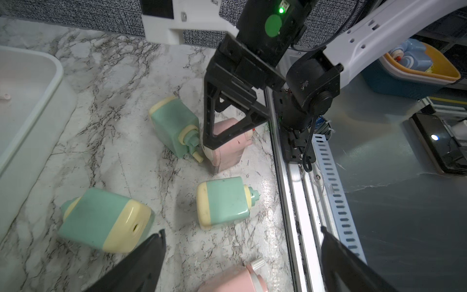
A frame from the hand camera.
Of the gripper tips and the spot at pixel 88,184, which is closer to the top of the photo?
the spot at pixel 88,184
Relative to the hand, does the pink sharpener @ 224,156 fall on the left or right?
left
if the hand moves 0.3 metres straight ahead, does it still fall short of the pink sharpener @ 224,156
no
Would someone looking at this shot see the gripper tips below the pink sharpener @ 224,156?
yes
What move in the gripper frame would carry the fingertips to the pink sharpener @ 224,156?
0.021 metres left, then 0.034 metres down, then 0.155 metres forward
